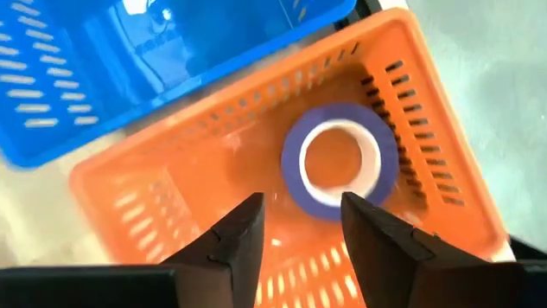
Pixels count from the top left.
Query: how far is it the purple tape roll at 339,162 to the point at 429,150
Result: 5.2 cm
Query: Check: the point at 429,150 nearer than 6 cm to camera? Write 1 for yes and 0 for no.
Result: 0
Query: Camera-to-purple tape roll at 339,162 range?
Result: 16.6 cm
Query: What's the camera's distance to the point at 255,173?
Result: 16.8 cm
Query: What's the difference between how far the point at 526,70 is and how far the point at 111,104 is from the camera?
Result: 63.8 cm
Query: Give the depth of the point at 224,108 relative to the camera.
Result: 12.1 cm
